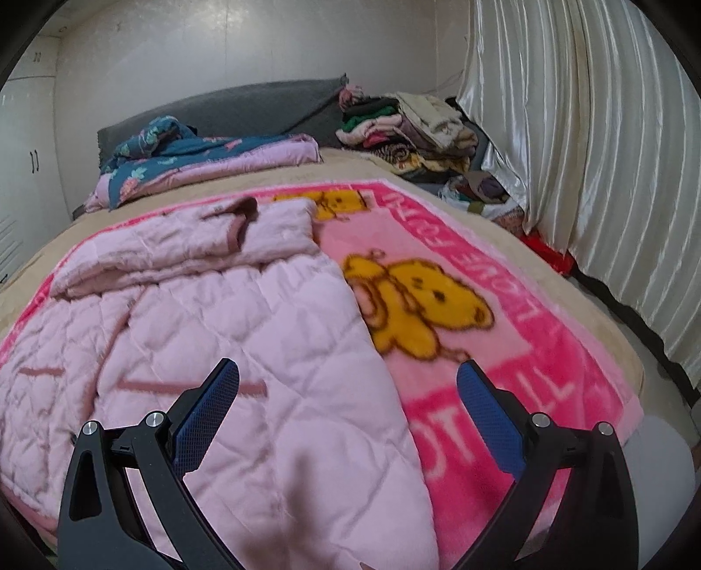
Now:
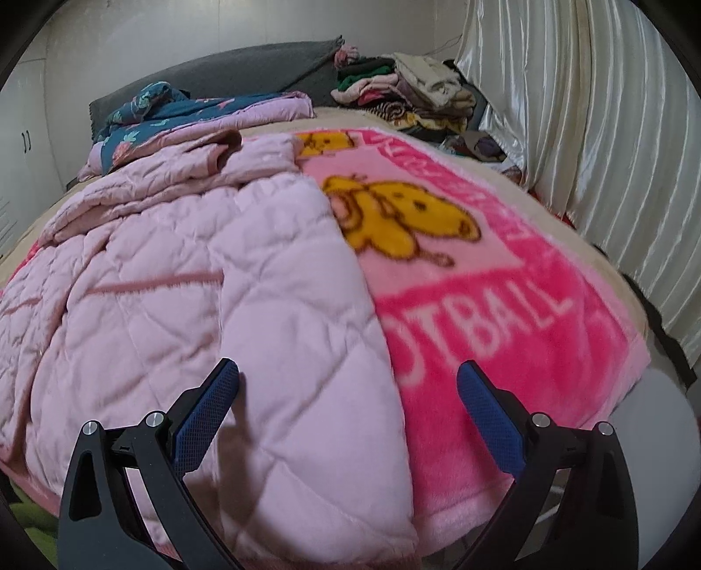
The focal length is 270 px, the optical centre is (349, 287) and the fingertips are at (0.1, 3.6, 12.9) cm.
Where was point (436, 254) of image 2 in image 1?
[455, 351]
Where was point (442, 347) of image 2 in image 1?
[460, 444]
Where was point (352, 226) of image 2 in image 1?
[378, 324]
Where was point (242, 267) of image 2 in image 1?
[286, 383]
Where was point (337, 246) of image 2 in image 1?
[372, 362]
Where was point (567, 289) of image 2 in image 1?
[570, 370]
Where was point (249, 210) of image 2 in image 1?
[279, 309]
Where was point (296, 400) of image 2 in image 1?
[353, 508]
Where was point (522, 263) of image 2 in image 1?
[530, 347]
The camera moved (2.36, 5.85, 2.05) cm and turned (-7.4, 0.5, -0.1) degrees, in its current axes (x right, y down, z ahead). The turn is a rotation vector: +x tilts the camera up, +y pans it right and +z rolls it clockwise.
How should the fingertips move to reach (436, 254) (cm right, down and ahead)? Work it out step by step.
Match in image 1: (455, 351)
Lens distortion: too large to triangulate
Depth ≈ 22.9 cm
Right of the camera ≈ 7.7 cm
Down from the camera ≈ -2.9 cm
Offset = (right, down, depth) - fingertips = (7.7, -2.9, 22.9) - (0.1, 3.6, 12.9) = (7.6, -6.5, 10.0) cm
Between the fingers? no
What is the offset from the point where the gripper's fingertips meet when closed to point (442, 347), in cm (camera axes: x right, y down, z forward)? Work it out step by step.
Match in image 1: (460, 444)
Lens distortion: too large to triangulate
Depth ≈ 16.1 cm
Right of the camera ≈ 5.9 cm
Down from the camera ≈ 3.8 cm
Offset = (right, down, depth) - fingertips = (5.9, 3.8, 16.1) - (0.1, 3.6, 12.9) = (5.8, 0.2, 3.2) cm
Between the fingers? no
